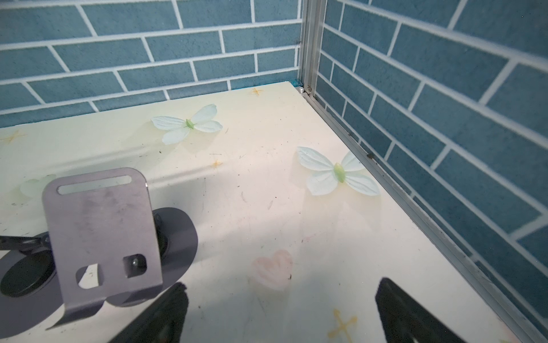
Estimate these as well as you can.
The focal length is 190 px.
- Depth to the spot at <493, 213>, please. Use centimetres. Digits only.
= 19.5
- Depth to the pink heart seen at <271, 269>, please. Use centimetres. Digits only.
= 17.4
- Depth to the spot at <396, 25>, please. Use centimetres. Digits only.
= 24.0
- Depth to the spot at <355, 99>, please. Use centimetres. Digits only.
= 34.4
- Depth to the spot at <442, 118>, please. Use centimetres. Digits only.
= 21.6
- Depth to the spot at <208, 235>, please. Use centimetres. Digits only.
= 19.3
